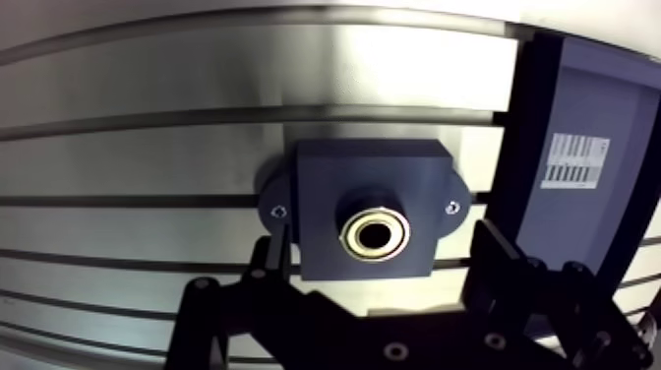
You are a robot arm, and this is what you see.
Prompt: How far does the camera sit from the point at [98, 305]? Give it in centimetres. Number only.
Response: 25.3

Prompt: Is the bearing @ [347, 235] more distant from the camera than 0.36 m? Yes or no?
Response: No.

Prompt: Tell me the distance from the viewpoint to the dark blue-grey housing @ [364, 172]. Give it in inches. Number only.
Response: 6.9

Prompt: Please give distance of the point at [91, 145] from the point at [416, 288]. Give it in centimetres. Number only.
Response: 22.6

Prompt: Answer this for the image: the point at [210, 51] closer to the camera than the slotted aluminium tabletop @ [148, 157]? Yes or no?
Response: Yes.

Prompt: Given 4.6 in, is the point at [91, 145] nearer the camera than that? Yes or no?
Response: No.

